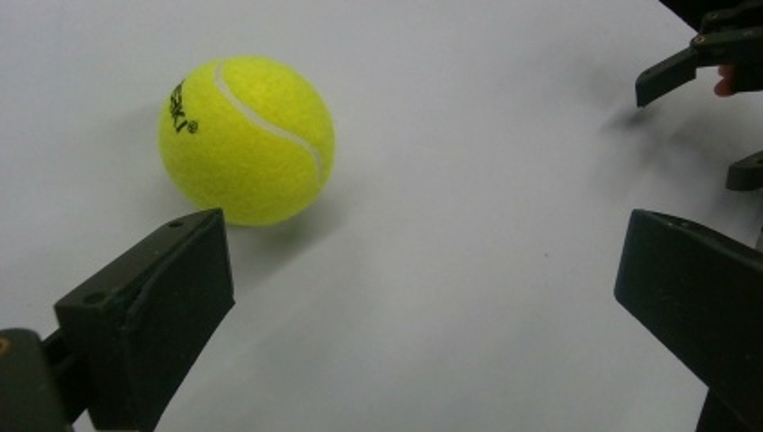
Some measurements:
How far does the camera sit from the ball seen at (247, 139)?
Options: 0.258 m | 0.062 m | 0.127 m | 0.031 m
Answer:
0.127 m
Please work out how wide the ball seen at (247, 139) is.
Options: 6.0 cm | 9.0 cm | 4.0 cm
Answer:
6.0 cm
